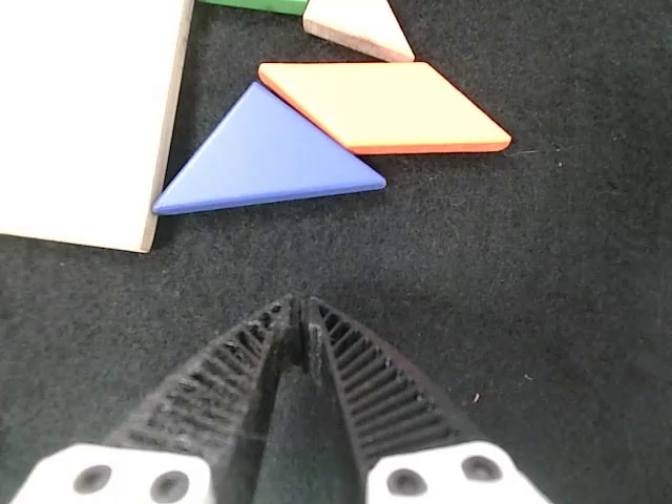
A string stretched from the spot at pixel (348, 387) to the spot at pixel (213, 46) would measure 0.111 meters.
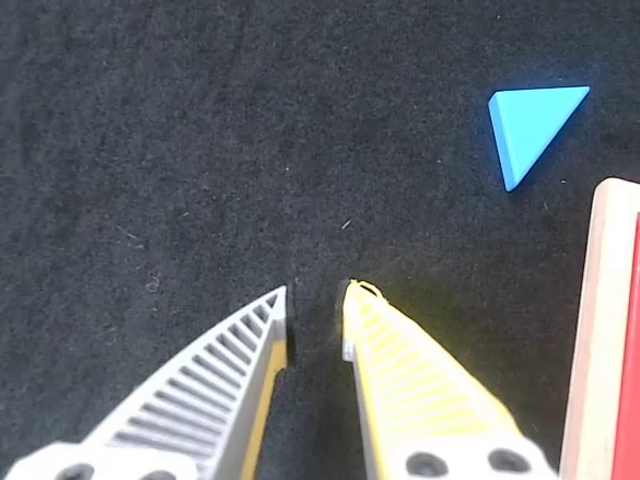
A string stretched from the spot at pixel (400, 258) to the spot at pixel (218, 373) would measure 0.078 meters.
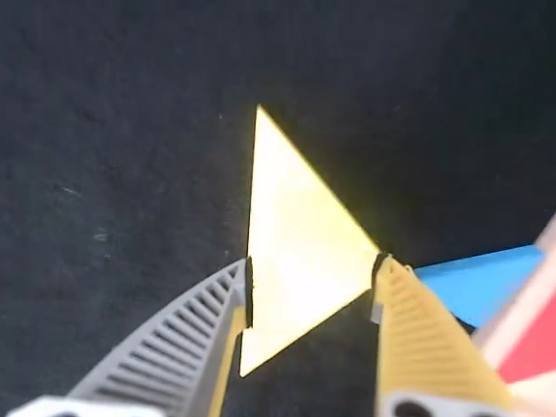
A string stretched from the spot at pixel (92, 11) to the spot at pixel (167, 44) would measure 0.023 meters.
